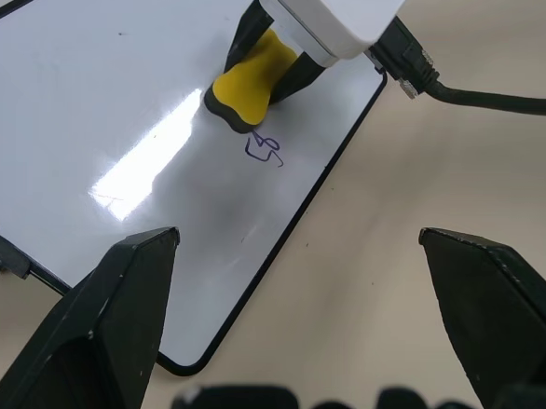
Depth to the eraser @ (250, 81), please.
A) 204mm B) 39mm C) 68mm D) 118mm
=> A
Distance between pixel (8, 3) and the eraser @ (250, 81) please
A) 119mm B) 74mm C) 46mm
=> A
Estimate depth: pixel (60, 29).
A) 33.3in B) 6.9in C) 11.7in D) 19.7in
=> B
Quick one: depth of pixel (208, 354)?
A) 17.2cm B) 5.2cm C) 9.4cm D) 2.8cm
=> A
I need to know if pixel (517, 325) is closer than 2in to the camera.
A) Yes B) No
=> B
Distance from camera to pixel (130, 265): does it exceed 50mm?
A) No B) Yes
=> B
